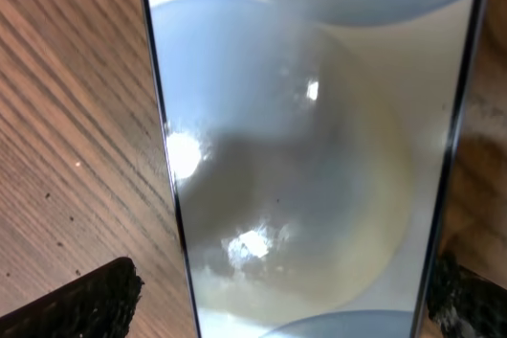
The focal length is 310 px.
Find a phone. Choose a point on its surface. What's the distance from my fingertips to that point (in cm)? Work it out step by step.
Where the fingertips would meet: pixel (286, 276), depth: about 9.5 cm
Phone: pixel (311, 80), depth: about 7.6 cm
Ahead = object depth - fingertip depth = 7.6 - 9.5 = -1.9 cm
Right of the fingertips: about 0.6 cm
Down from the fingertips: about -5.4 cm
Distance = sqrt(ahead^2 + right^2 + down^2) = sqrt((-1.9)^2 + 0.6^2 + (-5.4)^2) = 5.8 cm
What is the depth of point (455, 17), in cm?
6.8
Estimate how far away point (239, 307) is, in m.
0.10
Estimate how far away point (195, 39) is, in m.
0.08
